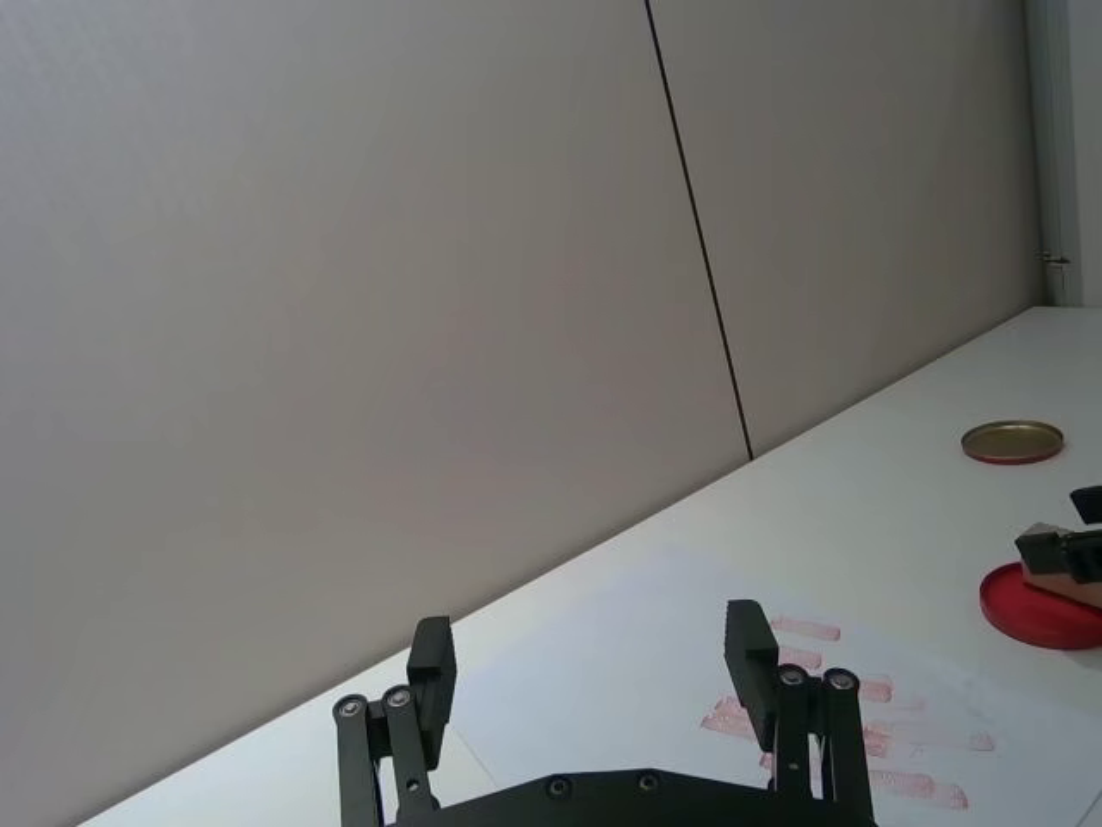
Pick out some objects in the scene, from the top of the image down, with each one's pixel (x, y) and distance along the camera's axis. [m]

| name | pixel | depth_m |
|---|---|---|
| gold jar lid | [1016, 441] | 0.522 |
| red round lid | [1027, 614] | 0.346 |
| white paper sheet | [634, 674] | 0.395 |

